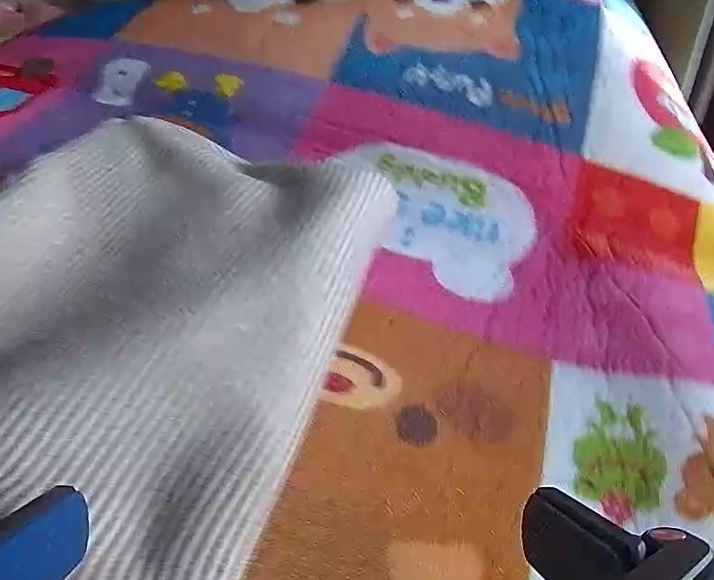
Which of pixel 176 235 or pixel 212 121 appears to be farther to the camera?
pixel 212 121

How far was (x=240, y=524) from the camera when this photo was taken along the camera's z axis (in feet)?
0.63

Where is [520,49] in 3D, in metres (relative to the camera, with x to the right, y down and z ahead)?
(0.131, -0.190, 0.495)

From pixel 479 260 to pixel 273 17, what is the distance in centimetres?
27.3

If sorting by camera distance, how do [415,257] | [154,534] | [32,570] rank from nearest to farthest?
[32,570] → [154,534] → [415,257]

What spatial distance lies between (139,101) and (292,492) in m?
0.36

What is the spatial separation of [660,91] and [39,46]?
523 millimetres

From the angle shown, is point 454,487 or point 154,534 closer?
point 154,534

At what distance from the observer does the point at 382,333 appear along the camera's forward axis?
32.4cm

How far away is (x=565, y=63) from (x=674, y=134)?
0.10 m

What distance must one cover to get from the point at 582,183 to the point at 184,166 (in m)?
0.27

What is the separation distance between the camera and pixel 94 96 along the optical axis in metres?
0.48

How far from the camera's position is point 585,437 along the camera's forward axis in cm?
28.7

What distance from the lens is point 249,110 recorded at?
47.1cm

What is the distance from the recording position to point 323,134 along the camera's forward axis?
0.46m

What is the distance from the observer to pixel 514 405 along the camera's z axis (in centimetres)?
29.7

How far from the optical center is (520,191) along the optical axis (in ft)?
1.46

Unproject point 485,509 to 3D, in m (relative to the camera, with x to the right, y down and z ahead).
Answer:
(0.049, 0.081, 0.239)

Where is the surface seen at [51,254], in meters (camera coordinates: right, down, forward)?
(-0.127, -0.016, 0.260)

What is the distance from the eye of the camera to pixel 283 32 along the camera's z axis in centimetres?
50.3

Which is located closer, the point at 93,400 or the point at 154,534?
the point at 154,534

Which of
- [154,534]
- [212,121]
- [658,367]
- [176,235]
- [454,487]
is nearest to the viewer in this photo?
[154,534]
